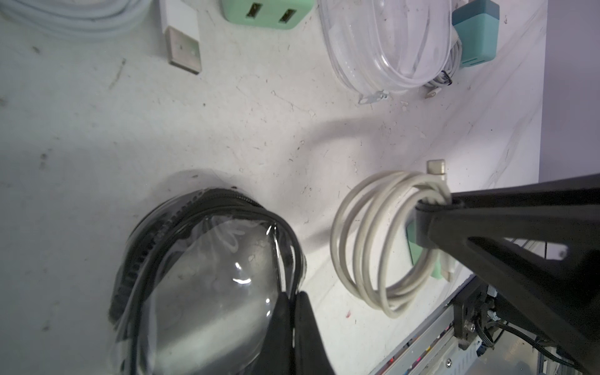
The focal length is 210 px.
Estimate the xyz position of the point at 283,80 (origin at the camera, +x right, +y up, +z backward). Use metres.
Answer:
(-0.007, 0.057, -0.123)

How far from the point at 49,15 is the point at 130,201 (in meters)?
0.064

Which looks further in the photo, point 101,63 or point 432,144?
point 432,144

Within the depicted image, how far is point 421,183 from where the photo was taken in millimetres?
104

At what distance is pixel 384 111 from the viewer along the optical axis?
6.69 inches

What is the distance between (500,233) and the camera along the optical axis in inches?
3.60

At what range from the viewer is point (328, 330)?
0.514 feet

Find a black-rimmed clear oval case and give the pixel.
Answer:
(201, 275)

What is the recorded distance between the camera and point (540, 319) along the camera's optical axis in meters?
0.088

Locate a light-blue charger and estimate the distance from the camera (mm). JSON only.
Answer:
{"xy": [477, 35], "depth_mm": 194}

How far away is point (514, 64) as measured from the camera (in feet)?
0.999

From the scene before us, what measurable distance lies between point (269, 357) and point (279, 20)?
5.37 inches

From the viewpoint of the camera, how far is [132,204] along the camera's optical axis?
0.302 ft

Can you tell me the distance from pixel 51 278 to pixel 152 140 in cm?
6.2

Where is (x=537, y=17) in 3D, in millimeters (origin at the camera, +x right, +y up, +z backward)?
(389, 252, -339)

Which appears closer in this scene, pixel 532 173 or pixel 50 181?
pixel 50 181

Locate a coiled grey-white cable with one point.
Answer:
(373,240)

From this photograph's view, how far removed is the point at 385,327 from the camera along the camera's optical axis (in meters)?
0.193

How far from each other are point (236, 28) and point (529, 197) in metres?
0.161

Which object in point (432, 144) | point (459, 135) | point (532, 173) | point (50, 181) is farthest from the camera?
point (532, 173)
